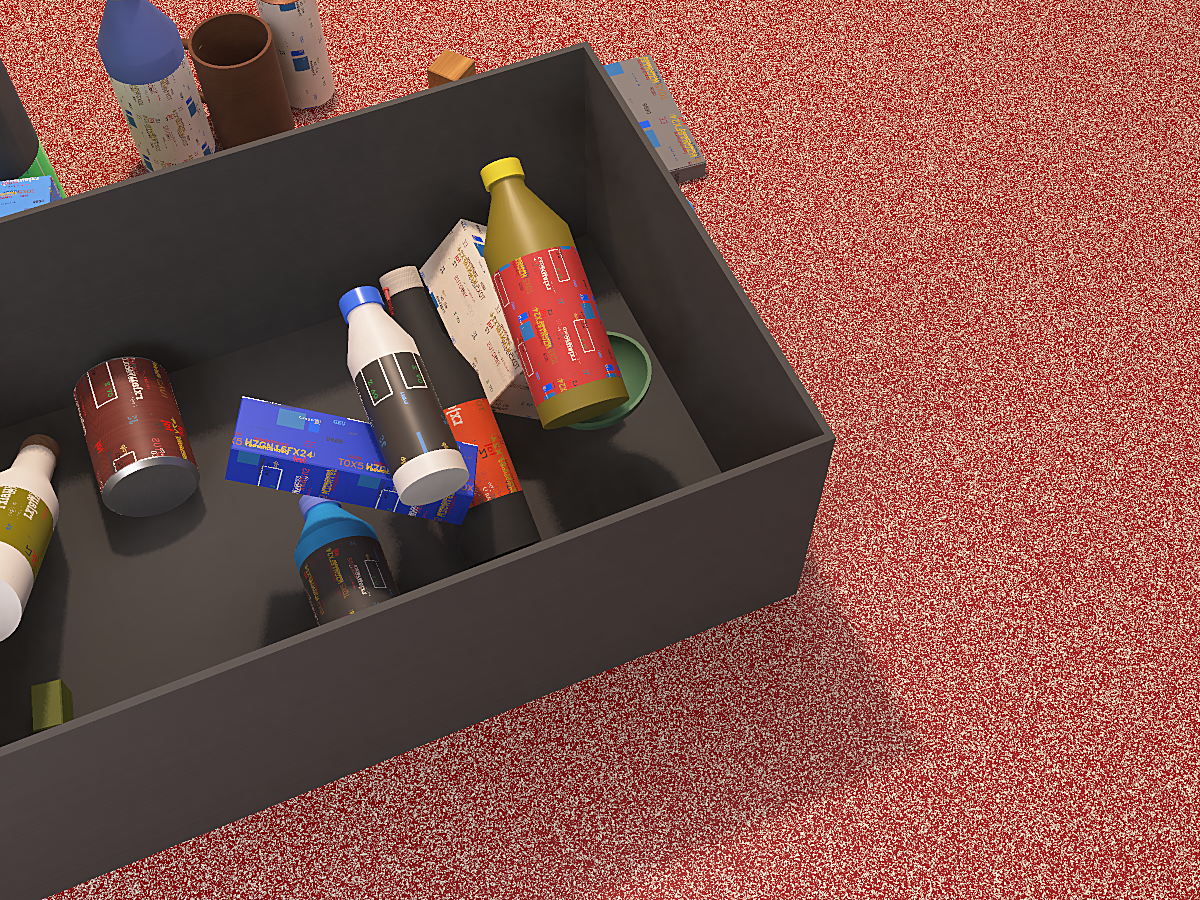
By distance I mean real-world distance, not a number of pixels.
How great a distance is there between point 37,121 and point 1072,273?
38.61 inches

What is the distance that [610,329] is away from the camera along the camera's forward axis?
1.200 meters

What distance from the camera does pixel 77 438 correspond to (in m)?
1.142

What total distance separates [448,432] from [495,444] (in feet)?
0.343

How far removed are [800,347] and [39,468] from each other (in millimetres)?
623

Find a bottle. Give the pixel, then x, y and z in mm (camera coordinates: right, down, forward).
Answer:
[470,423], at (-96, -20, 1033)

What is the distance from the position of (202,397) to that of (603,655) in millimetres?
417

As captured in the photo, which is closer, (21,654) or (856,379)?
(21,654)

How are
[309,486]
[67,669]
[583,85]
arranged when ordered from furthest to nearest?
[583,85] → [67,669] → [309,486]

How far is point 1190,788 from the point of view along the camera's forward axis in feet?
3.226

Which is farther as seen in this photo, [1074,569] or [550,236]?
[1074,569]

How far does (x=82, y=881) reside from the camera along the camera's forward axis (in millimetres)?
948

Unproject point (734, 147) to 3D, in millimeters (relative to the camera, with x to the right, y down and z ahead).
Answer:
(128, -287, 1319)

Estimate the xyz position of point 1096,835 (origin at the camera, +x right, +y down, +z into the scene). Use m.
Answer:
(0.345, 0.268, 0.965)

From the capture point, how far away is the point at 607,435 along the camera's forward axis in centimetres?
114.1

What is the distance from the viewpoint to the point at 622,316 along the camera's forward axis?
47.53 inches

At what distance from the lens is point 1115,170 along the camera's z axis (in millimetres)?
1301

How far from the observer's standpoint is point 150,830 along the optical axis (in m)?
0.928
